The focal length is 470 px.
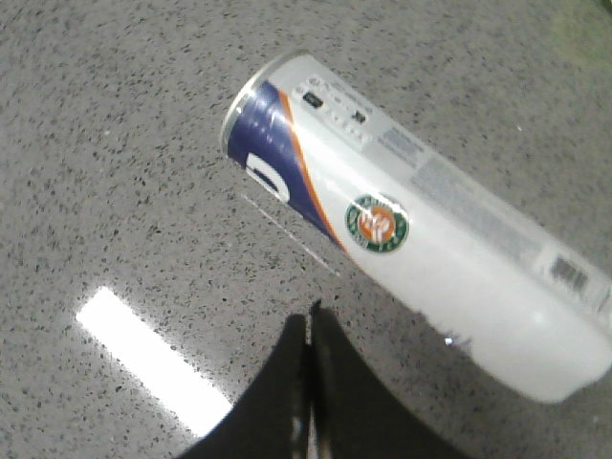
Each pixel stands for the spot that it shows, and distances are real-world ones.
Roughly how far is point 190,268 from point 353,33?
0.189m

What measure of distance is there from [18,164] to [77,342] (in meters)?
0.118

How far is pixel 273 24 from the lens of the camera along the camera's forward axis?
32.3 centimetres

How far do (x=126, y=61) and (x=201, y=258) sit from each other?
144mm

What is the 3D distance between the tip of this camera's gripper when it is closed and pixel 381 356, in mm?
158

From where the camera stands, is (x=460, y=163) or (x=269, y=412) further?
(x=460, y=163)

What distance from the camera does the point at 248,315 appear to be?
270 millimetres

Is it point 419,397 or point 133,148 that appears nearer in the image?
point 419,397

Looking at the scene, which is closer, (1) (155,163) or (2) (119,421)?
(2) (119,421)

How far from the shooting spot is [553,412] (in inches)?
9.97

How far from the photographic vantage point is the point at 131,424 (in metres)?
0.255

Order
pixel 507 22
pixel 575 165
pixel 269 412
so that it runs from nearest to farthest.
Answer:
pixel 269 412
pixel 575 165
pixel 507 22

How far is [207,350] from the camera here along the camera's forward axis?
0.870ft

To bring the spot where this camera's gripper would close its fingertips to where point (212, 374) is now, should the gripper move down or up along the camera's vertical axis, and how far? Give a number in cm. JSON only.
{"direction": "down", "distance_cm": 5.4}

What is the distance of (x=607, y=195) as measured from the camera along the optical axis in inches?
11.31

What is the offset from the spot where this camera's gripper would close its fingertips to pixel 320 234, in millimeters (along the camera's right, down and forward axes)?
(8, -22, 165)

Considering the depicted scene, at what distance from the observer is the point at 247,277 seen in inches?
10.85

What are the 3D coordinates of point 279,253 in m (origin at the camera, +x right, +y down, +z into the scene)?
(-0.014, 0.021, 0.279)

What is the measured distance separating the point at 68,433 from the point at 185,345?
0.245 ft

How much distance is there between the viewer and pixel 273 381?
0.082 metres

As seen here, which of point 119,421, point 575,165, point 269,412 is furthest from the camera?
point 575,165

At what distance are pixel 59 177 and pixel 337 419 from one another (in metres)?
0.276

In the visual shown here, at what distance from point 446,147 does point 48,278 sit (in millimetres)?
251

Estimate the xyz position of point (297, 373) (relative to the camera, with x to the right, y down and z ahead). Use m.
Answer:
(-0.001, 0.028, 0.085)

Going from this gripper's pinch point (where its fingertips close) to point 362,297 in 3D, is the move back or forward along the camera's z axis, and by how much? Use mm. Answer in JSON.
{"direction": "forward", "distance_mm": 155}

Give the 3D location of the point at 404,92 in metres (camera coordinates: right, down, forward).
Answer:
(0.066, -0.082, 0.308)

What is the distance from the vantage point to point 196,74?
312 mm
